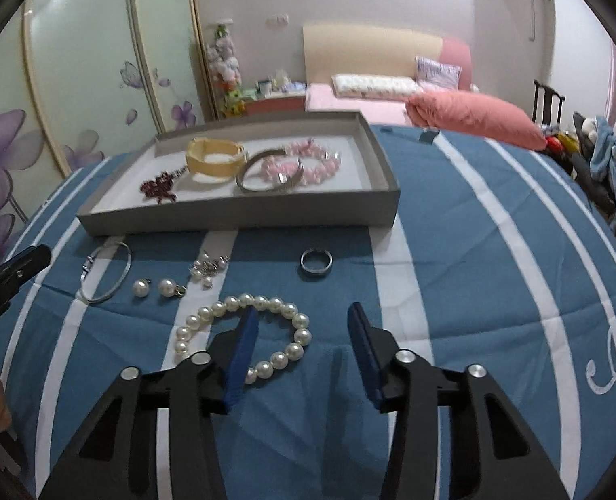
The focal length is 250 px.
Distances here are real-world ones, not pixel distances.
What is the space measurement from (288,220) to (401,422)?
15.6 centimetres

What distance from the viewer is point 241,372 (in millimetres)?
80

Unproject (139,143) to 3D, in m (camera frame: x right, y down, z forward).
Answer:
(-0.967, -0.611, 1.097)

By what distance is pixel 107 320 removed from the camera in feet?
0.465

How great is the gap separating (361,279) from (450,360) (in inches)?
3.05

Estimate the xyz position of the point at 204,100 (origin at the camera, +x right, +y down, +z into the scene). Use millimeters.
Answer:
(-902, -1310, 1762)

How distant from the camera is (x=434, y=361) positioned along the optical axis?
11.7cm

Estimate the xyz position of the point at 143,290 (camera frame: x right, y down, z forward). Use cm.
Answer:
(-12.1, 3.0, 15.3)

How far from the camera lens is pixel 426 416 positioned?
0.160 feet

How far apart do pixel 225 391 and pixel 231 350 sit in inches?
0.75

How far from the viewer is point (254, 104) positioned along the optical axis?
165.5 cm

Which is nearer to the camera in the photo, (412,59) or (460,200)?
(460,200)

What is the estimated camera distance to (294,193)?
16.8cm

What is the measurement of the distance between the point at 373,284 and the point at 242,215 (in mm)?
108

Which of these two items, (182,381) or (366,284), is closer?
(182,381)

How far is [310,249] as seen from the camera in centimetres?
17.4

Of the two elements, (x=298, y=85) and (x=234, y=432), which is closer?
(x=234, y=432)

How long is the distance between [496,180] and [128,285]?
41.0 centimetres

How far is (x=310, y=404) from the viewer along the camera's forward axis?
108 millimetres

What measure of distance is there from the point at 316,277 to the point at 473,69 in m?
2.600

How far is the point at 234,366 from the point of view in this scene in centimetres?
7.5

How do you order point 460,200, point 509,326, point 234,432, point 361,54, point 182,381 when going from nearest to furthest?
1. point 182,381
2. point 234,432
3. point 509,326
4. point 460,200
5. point 361,54

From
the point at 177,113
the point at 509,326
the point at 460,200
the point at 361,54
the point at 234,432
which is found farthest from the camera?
the point at 361,54
